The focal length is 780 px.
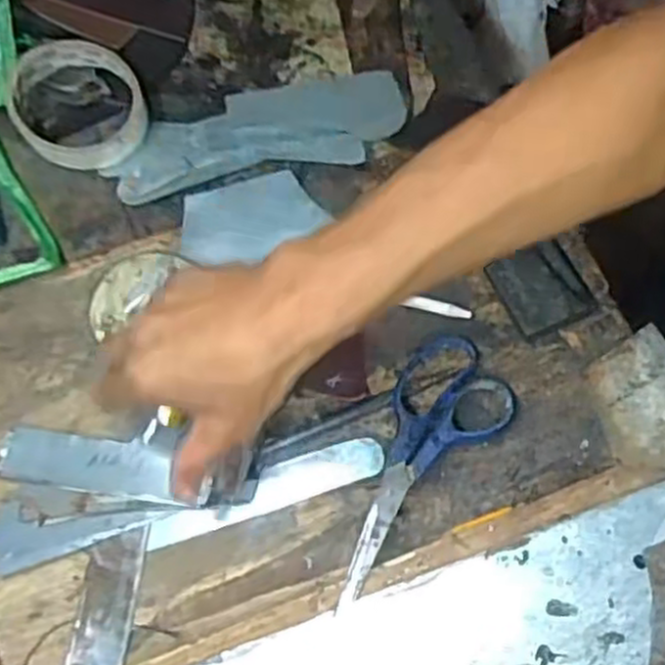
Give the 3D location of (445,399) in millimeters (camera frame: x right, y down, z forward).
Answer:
(72, 43, 482)

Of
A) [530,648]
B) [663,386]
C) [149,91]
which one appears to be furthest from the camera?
[149,91]

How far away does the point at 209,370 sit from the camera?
0.404 meters

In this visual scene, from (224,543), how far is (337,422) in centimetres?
10.0

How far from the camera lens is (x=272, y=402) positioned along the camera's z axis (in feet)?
1.369

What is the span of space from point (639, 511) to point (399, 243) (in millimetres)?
207

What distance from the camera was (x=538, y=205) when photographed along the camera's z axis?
1.215ft

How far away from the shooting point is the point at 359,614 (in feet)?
1.418

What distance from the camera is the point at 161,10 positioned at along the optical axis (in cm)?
66.9

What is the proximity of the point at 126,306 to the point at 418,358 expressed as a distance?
0.184 metres

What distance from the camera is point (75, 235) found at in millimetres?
606

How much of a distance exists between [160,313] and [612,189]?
0.235 metres

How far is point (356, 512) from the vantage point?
0.478m

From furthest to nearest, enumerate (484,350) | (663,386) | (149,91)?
1. (149,91)
2. (484,350)
3. (663,386)

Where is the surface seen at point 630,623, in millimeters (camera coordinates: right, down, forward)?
(166, 163, 399)

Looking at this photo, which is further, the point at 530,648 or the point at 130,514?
the point at 130,514

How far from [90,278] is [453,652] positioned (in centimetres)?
34.1

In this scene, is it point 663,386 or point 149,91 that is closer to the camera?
point 663,386

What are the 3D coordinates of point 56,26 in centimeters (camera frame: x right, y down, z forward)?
(-19.4, -22.0, 66.8)

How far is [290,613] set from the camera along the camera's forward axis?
44.0 centimetres

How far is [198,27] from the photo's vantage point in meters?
0.664

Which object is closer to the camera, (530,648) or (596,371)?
(530,648)

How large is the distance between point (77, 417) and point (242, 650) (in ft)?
0.622
